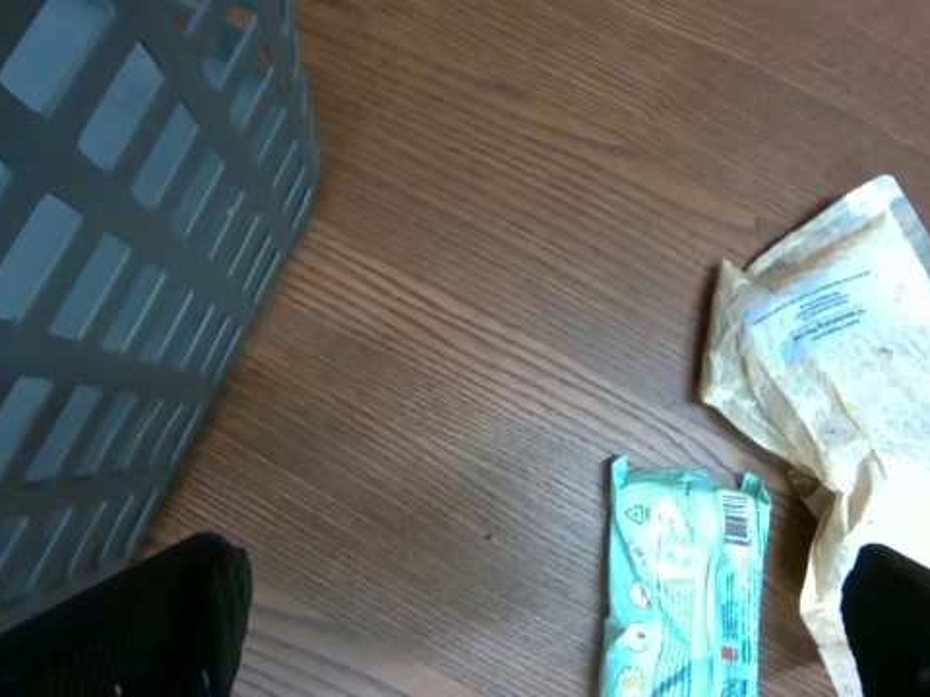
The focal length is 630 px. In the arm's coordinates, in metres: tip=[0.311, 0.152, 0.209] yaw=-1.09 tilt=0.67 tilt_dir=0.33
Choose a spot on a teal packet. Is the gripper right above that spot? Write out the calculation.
Teal packet: at (688, 523)
Where the gripper would land: (483, 509)
Error right in the picture ≈ 0.095 m
Error up in the picture ≈ -0.006 m
Picture right, in the arm's axes = (cos(yaw), sin(yaw)) = (cos(-1.09), sin(-1.09)) = (0.462, -0.887)
Picture up, in the arm's axes = (-sin(yaw), cos(yaw)) = (0.887, 0.462)
Move = error right × picture right + error up × picture up = 0.095 × (0.462, -0.887) + (-0.006) × (0.887, 0.462) = (0.039, -0.087) m
Goal = tip + move = (0.311, 0.152) + (0.039, -0.087) = (0.350, 0.065) m
Distance to move = √(0.039² + (-0.087)²) = 0.095 m
Lined up (within 0.02 m)? 0.095 ≥ 0.02, so no
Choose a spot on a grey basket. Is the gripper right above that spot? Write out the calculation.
Grey basket: at (117, 142)
Where the gripper would land: (483, 509)
Error right in the picture ≈ -0.090 m
Error up in the picture ≈ 0.087 m
Picture right, in the arm's axes = (cos(yaw), sin(yaw)) = (cos(-1.09), sin(-1.09)) = (0.462, -0.887)
Picture up, in the arm's axes = (-sin(yaw), cos(yaw)) = (0.887, 0.462)
Move = error right × picture right + error up × picture up = -0.090 × (0.462, -0.887) + 0.087 × (0.887, 0.462) = (0.036, 0.120) m
Goal = tip + move = (0.311, 0.152) + (0.036, 0.120) = (0.347, 0.272) m
Distance to move = √(0.036² + 0.120²) = 0.125 m
Lined up (within 0.02 m)? 0.125 ≥ 0.02, so no
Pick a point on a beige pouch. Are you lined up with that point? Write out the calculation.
Beige pouch: at (861, 376)
Where the gripper would land: (483, 509)
Error right in the picture ≈ 0.170 m
Error up in the picture ≈ 0.062 m
Picture right, in the arm's axes = (cos(yaw), sin(yaw)) = (cos(-1.09), sin(-1.09)) = (0.462, -0.887)
Picture up, in the arm's axes = (-sin(yaw), cos(yaw)) = (0.887, 0.462)
Move = error right × picture right + error up × picture up = 0.170 × (0.462, -0.887) + 0.062 × (0.887, 0.462) = (0.134, -0.122) m
Goal = tip + move = (0.311, 0.152) + (0.134, -0.122) = (0.445, 0.030) m
Distance to move = √(0.134² + (-0.122)²) = 0.181 m
Lined up (within 0.02 m)? 0.181 ≥ 0.02, so no
